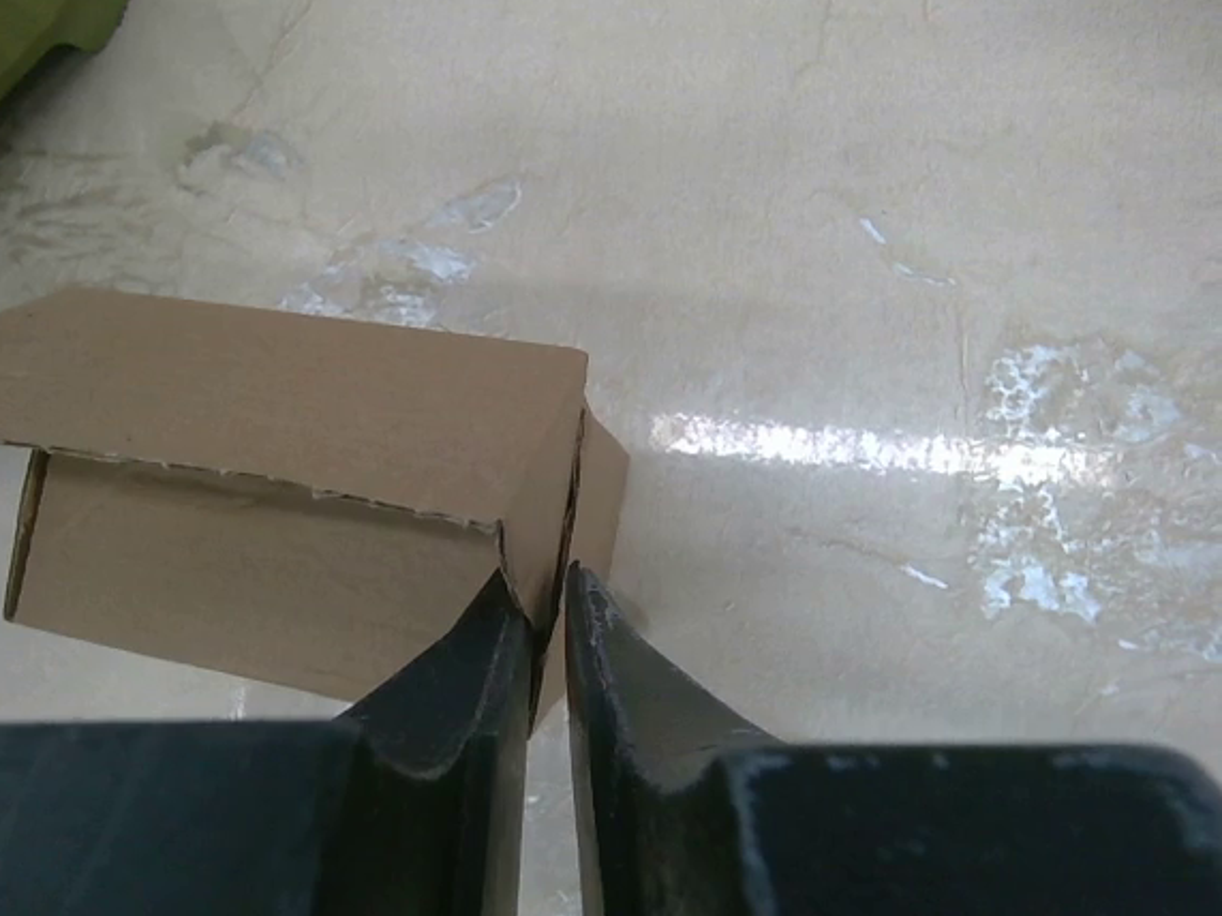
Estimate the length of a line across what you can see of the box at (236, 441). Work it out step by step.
Actual span ≈ 6.7 cm
Edge pixels: (208, 666), (253, 312)
Span in pixels = √((253 − 208)² + (666 − 312)²) = 357 px
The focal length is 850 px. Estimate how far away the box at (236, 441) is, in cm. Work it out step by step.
Depth = focal length × actual span ÷ span in pixels = 850 × 6.7 ÷ 357 = 16.0 cm
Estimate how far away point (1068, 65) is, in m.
0.231
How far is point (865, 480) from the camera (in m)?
0.236
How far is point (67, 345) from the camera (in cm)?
14.1
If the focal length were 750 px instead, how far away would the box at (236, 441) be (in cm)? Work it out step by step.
Depth = focal length × actual span ÷ span in pixels = 750 × 6.7 ÷ 357 = 14.1 cm
